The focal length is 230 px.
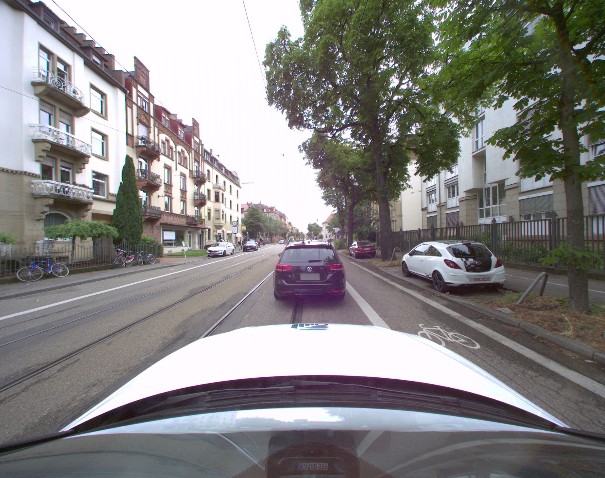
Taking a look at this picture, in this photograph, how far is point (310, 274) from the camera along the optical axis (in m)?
4.96

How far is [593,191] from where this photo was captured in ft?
38.0

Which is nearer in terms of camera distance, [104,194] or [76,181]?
[76,181]

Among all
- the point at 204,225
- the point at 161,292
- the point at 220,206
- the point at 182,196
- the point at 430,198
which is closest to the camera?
the point at 161,292

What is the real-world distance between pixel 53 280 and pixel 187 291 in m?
7.19

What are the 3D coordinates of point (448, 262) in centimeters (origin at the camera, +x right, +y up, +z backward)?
(401, -70, -642)

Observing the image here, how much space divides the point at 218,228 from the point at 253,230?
106 feet

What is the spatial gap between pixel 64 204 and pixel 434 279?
2292 cm

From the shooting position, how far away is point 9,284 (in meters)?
8.37

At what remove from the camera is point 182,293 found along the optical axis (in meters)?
6.70

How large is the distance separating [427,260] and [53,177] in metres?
26.2

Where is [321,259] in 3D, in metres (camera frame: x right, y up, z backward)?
(0.34, -0.48, -5.01)

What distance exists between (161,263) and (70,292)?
9.76m

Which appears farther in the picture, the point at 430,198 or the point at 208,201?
the point at 208,201

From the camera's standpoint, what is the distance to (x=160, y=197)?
26722 millimetres

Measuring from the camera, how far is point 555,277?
713 cm

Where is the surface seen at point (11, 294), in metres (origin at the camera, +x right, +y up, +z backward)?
(-8.97, -1.70, -6.88)

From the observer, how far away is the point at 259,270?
11375mm

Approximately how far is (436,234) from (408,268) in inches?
332

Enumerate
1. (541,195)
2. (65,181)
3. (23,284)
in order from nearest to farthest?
(23,284) → (541,195) → (65,181)

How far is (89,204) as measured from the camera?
54.8 ft

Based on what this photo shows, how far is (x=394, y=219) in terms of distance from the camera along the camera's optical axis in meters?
38.4

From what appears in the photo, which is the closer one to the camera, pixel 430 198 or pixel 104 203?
pixel 104 203
